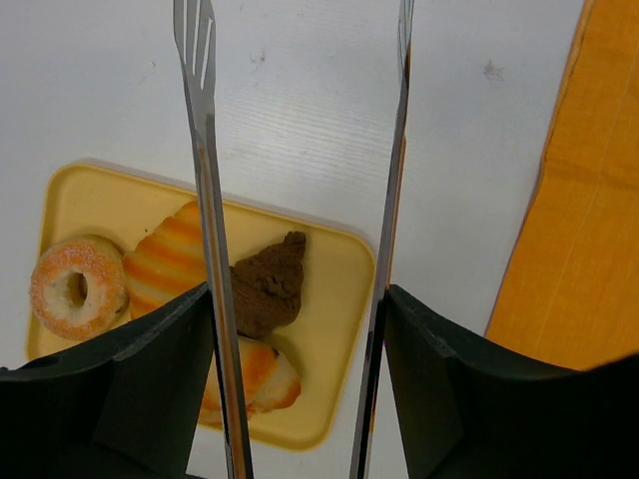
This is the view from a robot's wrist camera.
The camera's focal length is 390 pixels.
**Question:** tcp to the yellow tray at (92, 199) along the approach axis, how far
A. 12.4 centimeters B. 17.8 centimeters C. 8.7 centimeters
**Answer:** B

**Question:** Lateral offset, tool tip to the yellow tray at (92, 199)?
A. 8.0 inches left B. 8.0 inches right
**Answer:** A

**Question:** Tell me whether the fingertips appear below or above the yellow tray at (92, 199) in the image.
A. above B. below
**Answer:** B

